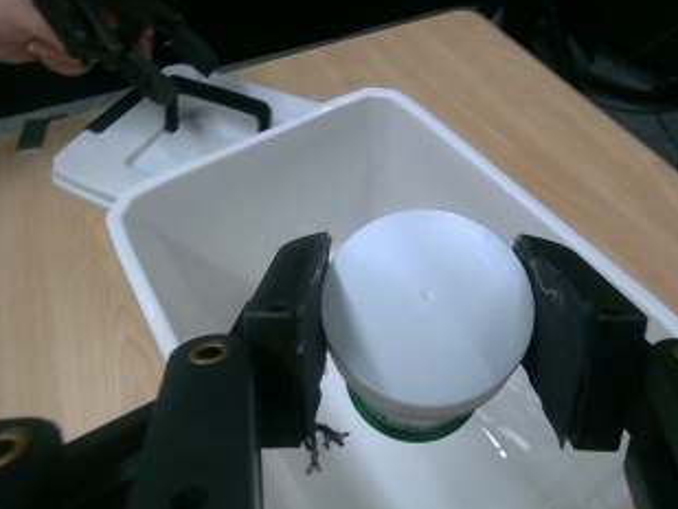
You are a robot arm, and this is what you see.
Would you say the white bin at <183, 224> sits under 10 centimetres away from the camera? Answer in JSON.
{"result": false}
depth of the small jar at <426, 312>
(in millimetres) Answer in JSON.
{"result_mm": 87}
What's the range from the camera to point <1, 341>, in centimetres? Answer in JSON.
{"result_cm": 35.0}
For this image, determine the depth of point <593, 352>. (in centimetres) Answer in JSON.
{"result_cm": 6.9}
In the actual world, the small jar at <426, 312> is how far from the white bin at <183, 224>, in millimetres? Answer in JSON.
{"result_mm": 220}
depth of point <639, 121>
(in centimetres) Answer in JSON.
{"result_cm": 138.5}
